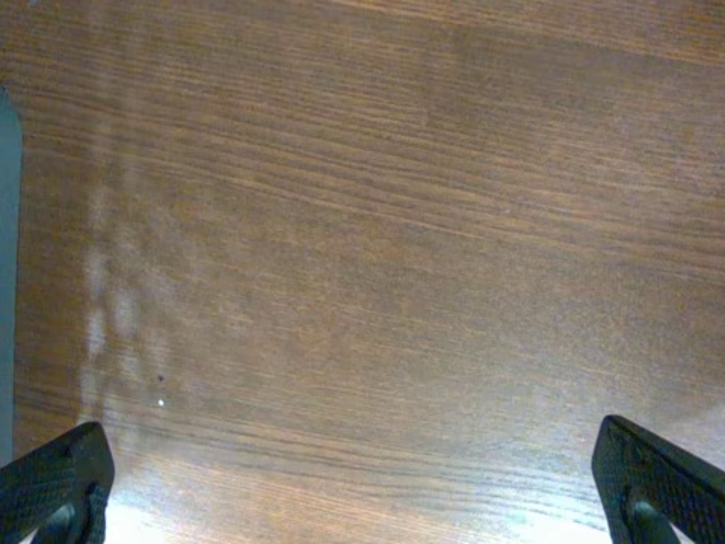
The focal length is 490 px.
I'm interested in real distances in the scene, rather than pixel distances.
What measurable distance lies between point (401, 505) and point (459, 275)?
0.488 ft

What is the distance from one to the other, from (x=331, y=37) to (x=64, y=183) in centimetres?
17.5

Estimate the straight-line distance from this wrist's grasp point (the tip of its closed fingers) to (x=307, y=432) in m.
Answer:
0.216

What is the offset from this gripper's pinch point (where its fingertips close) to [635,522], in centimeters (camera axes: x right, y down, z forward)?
(4.8, 0.8, -1.3)

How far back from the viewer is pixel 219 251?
0.925 feet

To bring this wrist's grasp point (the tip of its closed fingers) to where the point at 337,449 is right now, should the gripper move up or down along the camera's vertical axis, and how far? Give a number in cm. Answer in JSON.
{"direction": "down", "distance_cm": 7.5}

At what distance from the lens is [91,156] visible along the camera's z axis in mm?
277

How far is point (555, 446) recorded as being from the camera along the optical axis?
28.8cm

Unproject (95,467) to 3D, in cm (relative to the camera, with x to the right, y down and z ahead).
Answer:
(-5.0, 3.7, 9.1)

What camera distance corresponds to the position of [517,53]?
0.823ft

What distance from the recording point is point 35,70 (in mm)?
271

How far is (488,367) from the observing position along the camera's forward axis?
28.3 cm

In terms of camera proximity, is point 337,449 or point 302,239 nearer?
point 302,239

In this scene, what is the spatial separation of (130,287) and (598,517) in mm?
313

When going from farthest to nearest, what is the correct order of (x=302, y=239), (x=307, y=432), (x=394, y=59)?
(x=307, y=432), (x=302, y=239), (x=394, y=59)

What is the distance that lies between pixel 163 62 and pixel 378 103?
119 millimetres

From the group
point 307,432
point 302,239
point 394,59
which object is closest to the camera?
point 394,59

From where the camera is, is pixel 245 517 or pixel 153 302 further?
pixel 245 517

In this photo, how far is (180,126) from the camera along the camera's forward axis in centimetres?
27.1

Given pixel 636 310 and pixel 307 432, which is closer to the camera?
pixel 636 310

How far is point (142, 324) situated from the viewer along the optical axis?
0.294m

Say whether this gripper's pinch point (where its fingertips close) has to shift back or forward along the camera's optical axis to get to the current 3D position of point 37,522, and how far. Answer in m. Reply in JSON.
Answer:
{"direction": "back", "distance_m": 0.020}

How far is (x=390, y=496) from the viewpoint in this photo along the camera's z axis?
30.2cm

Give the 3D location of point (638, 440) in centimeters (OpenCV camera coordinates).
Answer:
(4.6, 2.8, 8.3)

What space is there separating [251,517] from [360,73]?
27.7cm

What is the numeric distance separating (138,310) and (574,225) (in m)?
0.255

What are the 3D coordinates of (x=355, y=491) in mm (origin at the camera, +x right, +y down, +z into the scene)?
(-4, 137, 304)
